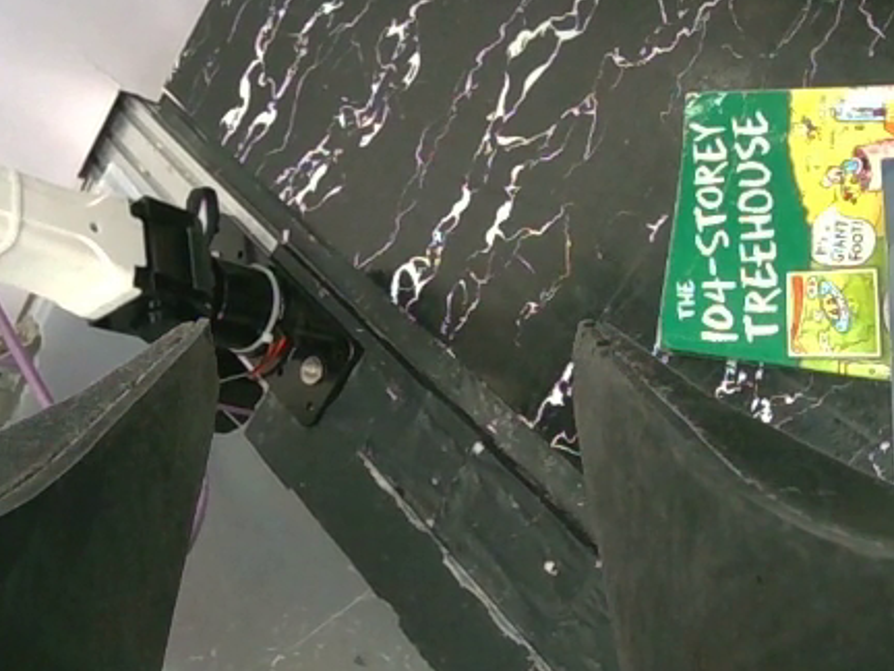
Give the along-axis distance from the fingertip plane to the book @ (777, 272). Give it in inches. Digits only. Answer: 6
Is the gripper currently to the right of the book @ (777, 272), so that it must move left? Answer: nope
